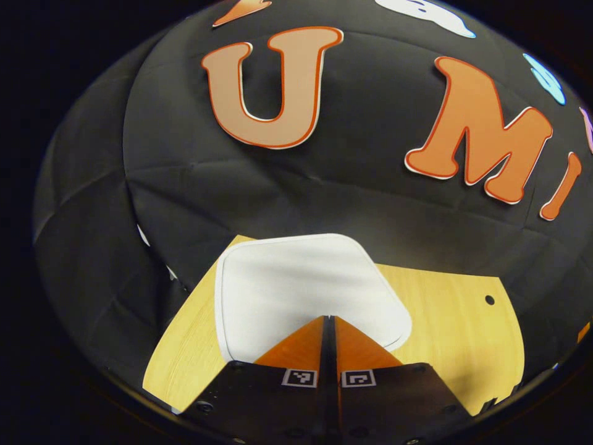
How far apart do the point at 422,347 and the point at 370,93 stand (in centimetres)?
73.1

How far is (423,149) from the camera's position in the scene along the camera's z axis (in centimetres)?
31.8

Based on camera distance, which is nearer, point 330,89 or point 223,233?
point 330,89

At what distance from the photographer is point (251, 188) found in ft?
1.869

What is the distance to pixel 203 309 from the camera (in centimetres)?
51.2

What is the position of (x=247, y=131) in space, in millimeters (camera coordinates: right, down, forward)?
(-130, -255, 436)

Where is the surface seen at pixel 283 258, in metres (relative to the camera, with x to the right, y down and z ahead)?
(-0.019, 0.059, 0.286)

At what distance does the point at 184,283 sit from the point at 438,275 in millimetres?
1116

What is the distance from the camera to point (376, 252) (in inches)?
23.89

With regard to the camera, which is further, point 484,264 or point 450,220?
point 484,264

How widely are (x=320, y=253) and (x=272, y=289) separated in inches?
4.06

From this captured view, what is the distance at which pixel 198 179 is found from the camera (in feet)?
1.827

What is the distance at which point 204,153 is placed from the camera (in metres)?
0.505

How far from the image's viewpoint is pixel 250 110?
390mm

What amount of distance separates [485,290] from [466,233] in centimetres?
39.3

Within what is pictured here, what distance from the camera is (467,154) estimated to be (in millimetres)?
276

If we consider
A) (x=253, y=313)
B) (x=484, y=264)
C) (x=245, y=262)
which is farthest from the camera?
(x=484, y=264)

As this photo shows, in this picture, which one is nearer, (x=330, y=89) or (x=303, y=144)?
(x=330, y=89)

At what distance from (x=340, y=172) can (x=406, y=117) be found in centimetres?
20.8

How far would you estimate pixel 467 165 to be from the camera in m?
0.293

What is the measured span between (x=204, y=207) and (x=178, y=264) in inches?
14.18

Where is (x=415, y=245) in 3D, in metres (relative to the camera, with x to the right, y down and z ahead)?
(0.364, 0.079, 0.526)

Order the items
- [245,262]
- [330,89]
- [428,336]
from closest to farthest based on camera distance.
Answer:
[245,262] → [330,89] → [428,336]
